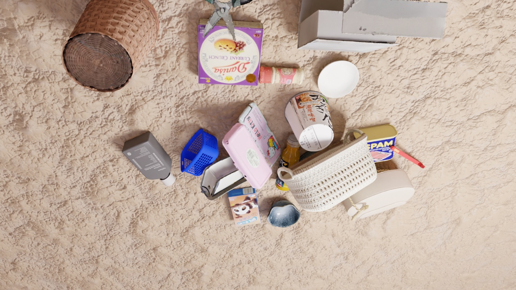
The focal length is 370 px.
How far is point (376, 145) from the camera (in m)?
1.033
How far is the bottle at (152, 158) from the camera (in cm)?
104.0
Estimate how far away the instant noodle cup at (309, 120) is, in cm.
95.2
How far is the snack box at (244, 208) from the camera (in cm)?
120.0
